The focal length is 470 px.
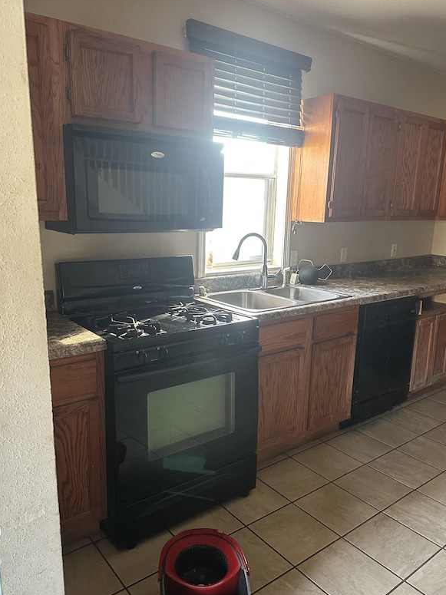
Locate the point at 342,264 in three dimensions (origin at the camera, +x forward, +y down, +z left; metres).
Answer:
(3.61, -0.25, -0.91)

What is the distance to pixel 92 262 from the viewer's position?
90.0 inches

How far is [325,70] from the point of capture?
318 centimetres

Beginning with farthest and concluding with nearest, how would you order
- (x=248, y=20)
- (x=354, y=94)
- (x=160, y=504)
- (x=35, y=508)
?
(x=354, y=94) > (x=248, y=20) > (x=160, y=504) > (x=35, y=508)

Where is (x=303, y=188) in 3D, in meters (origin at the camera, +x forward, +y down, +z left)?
(3.13, -0.72, -0.53)

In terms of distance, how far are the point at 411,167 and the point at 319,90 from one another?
97cm

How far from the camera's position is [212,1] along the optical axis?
101 inches

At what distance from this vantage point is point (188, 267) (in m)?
2.62

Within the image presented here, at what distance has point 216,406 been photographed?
7.01 ft

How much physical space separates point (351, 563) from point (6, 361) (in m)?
1.63

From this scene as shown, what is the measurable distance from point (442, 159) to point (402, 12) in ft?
4.50

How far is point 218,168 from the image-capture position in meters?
2.25

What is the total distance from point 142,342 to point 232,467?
82 cm

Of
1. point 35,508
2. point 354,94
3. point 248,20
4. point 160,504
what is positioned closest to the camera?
point 35,508

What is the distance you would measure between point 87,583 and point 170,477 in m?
0.49

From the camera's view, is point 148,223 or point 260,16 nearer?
point 148,223

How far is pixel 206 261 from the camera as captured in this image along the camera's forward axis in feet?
9.46

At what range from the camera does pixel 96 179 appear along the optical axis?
194 centimetres

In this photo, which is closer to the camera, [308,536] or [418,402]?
[308,536]

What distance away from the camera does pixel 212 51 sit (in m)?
2.58

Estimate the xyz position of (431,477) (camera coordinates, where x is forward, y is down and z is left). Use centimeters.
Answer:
(252, 97, -112)

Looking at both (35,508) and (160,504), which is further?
(160,504)

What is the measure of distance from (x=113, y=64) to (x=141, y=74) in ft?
0.43
